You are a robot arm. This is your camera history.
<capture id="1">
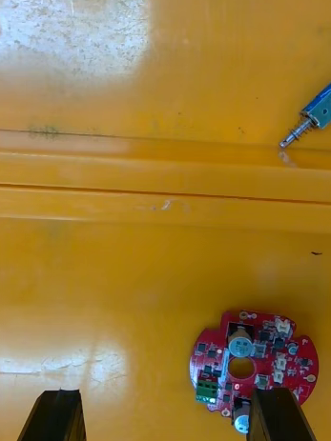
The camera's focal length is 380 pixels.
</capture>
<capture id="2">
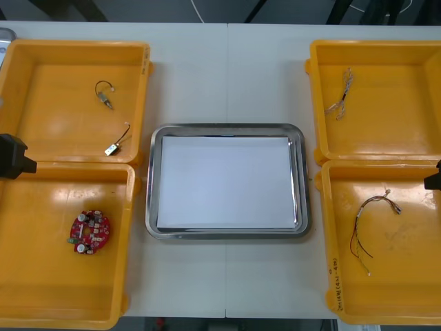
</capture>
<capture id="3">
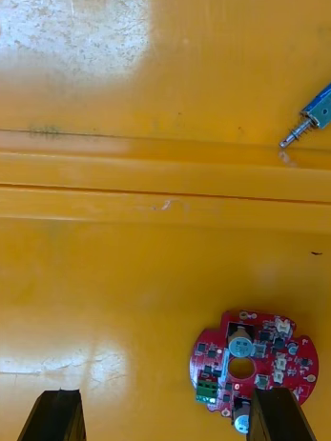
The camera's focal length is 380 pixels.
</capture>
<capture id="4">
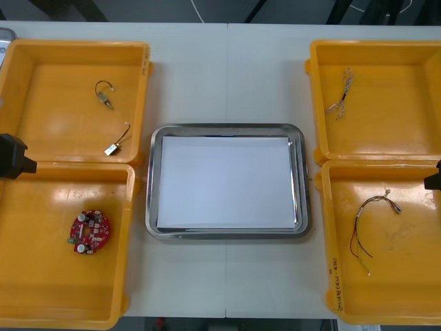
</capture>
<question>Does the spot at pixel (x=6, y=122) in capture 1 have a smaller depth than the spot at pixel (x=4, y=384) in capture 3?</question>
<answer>yes</answer>
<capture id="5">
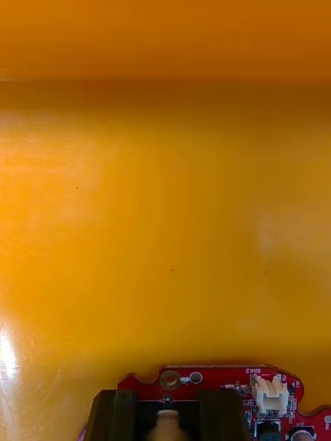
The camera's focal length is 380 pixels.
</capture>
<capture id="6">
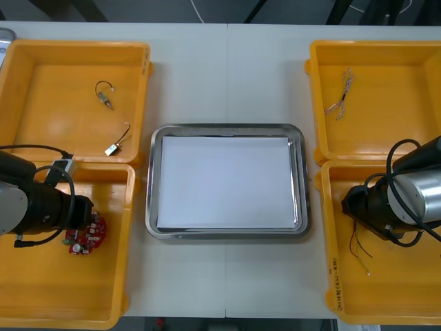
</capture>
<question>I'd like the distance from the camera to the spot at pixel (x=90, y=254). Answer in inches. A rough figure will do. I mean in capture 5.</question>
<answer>4</answer>
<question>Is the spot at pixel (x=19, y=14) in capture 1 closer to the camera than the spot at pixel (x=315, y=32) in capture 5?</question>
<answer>no</answer>
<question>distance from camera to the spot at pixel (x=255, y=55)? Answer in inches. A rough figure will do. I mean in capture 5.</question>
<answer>4</answer>
